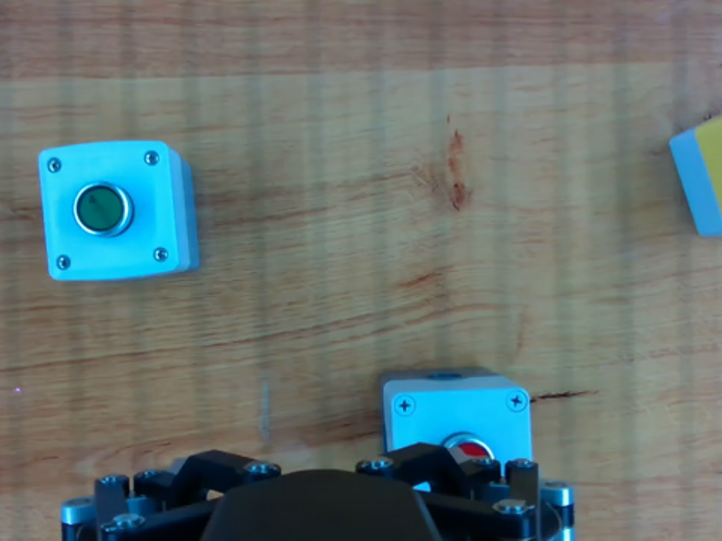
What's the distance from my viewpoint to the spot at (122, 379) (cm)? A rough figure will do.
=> About 44 centimetres.
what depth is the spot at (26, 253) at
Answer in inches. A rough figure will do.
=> Looks like 17 inches.
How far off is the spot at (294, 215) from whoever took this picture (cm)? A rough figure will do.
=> The spot at (294, 215) sits about 45 centimetres away.
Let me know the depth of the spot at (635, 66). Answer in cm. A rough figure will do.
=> Maybe 46 centimetres.
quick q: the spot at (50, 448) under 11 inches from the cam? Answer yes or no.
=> no
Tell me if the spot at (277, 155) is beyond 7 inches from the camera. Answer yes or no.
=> yes
